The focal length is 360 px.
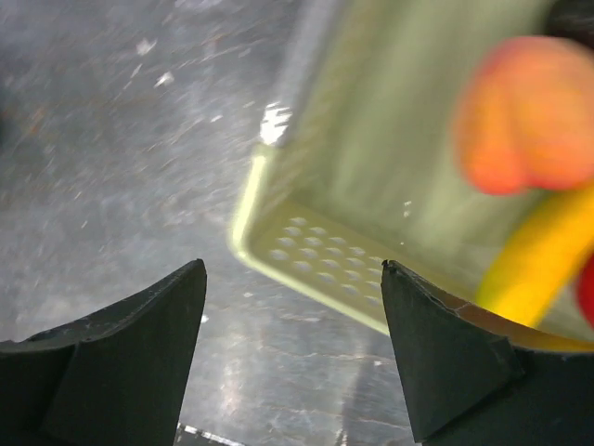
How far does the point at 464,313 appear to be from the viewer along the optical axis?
0.091 meters

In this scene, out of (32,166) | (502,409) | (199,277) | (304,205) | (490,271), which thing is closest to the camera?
(502,409)

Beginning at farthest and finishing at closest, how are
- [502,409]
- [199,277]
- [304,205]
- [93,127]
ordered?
[93,127] > [304,205] > [199,277] > [502,409]

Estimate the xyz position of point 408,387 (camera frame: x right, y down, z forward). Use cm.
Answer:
(3.6, 5.2, 11.4)

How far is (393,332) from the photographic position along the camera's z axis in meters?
0.132

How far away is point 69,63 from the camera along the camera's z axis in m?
0.269

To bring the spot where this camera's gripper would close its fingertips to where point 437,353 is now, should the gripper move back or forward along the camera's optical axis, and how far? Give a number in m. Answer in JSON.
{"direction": "back", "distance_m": 0.058}

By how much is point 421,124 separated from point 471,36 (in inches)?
2.12

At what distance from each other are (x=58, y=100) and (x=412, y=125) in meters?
0.270

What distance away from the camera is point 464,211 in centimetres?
24.1

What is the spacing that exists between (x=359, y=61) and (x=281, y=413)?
0.316 metres

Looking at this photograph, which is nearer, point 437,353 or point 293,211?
point 437,353

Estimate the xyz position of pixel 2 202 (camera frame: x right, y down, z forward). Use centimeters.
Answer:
(-27.5, -2.1, 33.5)

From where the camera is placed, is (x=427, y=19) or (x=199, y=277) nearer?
(x=199, y=277)

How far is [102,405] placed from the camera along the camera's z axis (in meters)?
0.069

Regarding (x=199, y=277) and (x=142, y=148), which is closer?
(x=199, y=277)

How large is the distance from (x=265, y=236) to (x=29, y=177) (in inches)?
9.69

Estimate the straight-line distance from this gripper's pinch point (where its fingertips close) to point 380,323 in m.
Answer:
0.072

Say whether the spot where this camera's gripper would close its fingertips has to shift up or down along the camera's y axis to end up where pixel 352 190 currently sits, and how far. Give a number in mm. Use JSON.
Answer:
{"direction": "up", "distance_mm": 40}

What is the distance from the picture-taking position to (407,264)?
25.7cm

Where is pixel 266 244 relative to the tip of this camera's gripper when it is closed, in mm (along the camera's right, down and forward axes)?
(-15, -5, 58)

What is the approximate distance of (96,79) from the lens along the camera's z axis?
26.9 centimetres

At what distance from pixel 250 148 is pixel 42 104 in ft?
0.582

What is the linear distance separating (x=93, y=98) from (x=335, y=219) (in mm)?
207

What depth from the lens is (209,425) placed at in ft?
1.250

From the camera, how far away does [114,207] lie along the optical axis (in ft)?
1.008

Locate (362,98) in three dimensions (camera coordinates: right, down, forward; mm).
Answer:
(42, -80, 231)
